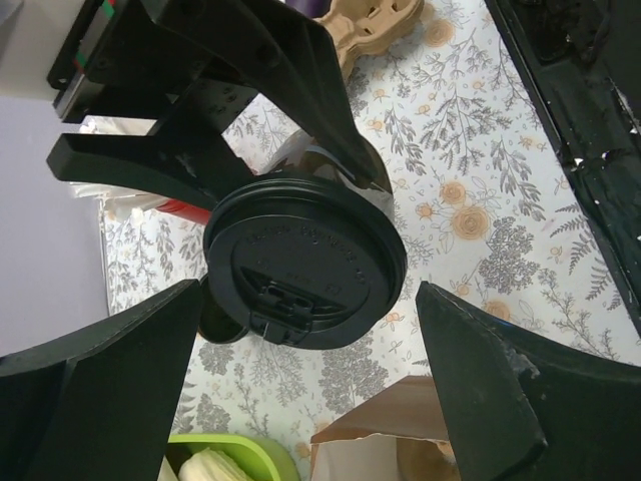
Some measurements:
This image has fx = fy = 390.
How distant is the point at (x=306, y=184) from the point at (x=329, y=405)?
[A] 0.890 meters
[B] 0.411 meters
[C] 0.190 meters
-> [B]
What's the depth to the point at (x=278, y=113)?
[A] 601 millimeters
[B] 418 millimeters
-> [A]
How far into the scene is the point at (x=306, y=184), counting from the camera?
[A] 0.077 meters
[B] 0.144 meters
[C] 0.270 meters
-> [B]
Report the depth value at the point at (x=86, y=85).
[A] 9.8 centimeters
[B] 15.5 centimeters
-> [B]
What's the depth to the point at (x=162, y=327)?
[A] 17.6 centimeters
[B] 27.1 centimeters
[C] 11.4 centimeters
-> [C]
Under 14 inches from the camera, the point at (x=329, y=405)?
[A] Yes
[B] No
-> [B]
